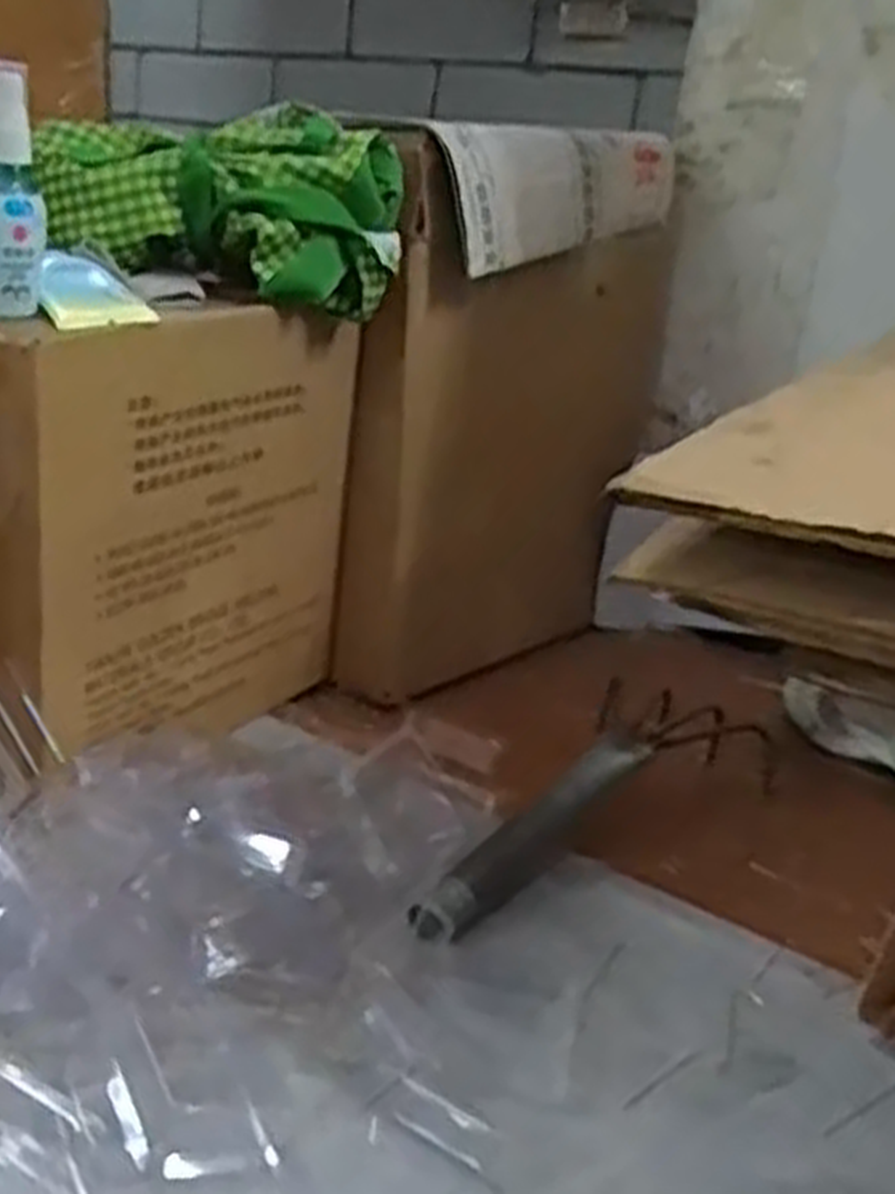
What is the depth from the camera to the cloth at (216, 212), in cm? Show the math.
Edges: (33, 149), (400, 236)
Physical size across the line of sight: about 22.3 cm
Size in pixels = sqrt((400 - 33)^2 + (236 - 149)^2) = 377 px
Focal length: about 1280 px
Distance from the camera = focal length * physical size / size in pixels = 1280 * 22.3 / 377 = 75.7 cm
